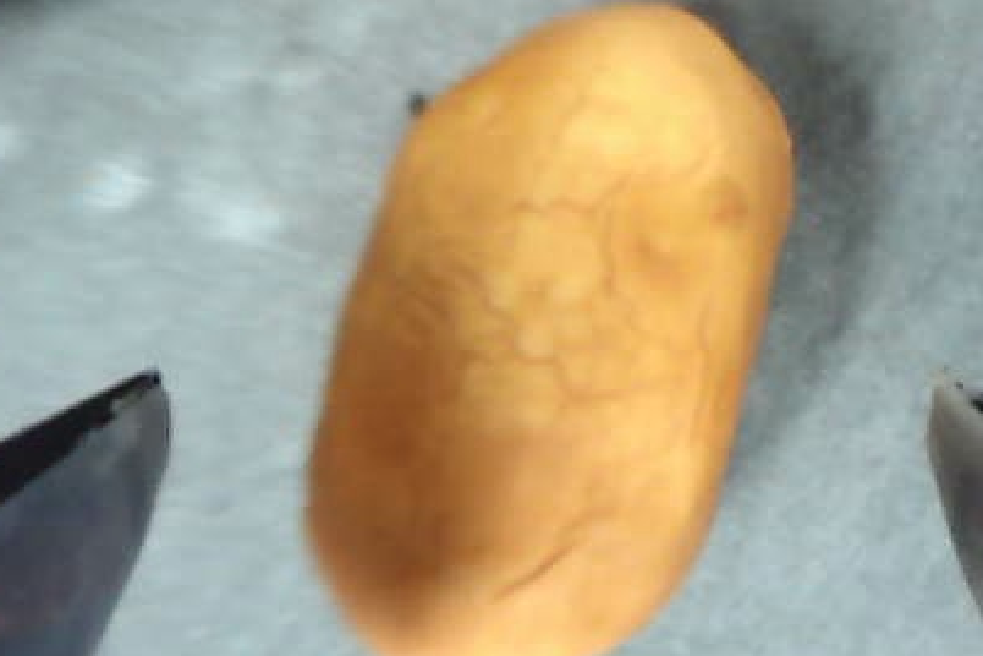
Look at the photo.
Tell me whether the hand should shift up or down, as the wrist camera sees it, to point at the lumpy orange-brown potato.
Up

